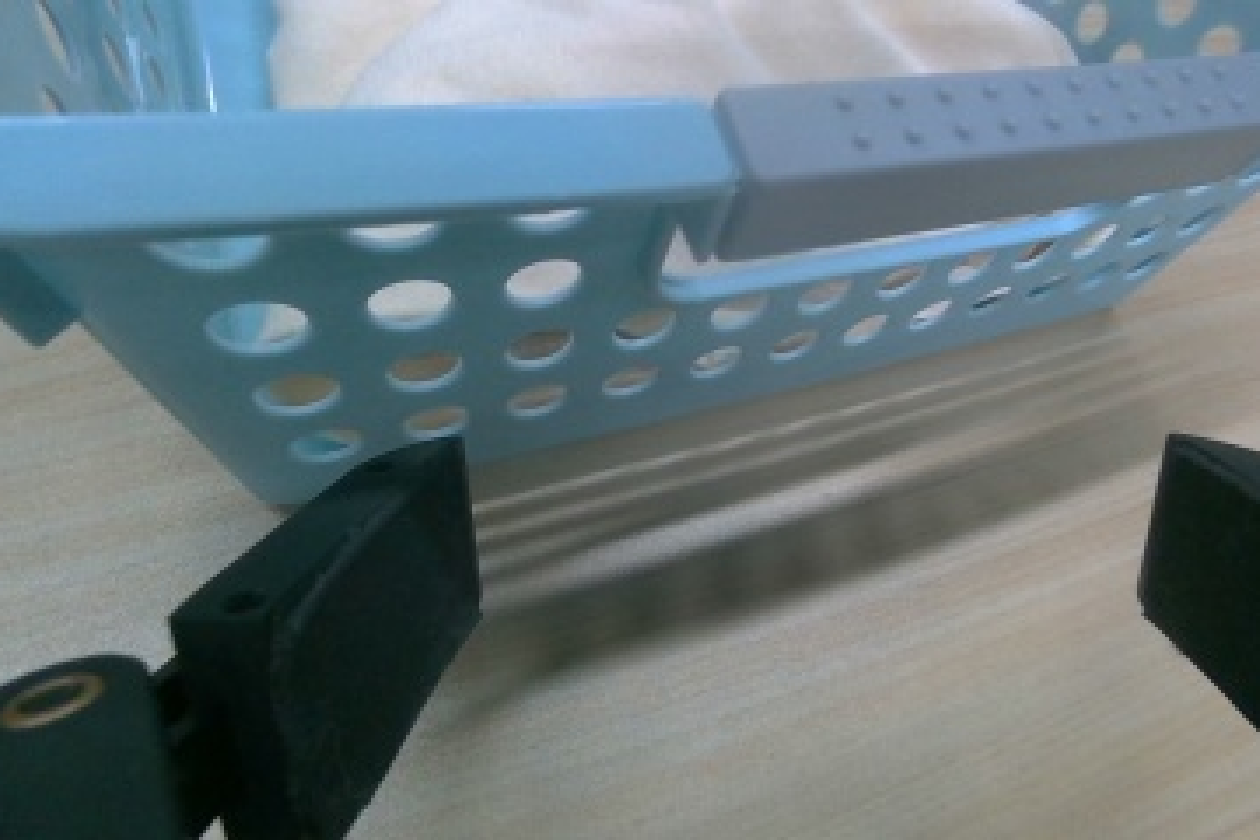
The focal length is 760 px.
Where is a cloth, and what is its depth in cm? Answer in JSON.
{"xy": [565, 43], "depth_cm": 13.7}
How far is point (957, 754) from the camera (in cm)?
13.1
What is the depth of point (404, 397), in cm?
10.3
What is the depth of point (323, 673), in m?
0.063
